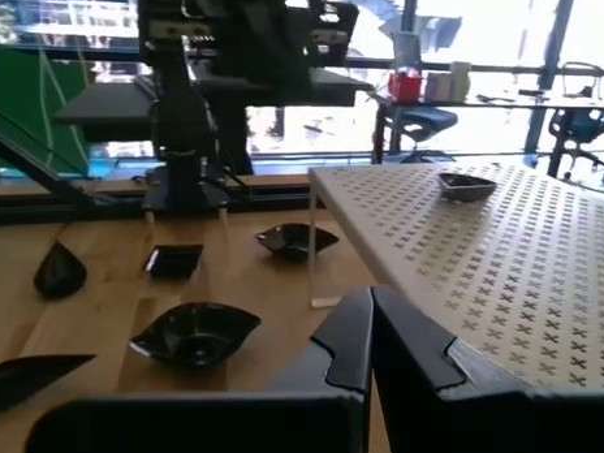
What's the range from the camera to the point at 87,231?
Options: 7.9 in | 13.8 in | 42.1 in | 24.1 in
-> 24.1 in
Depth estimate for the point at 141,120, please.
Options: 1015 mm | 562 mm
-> 1015 mm
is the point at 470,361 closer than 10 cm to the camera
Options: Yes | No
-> Yes
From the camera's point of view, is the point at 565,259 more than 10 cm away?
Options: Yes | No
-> Yes
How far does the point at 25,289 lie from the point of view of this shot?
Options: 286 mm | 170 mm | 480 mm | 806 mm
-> 480 mm
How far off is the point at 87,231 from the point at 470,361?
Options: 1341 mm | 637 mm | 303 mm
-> 637 mm
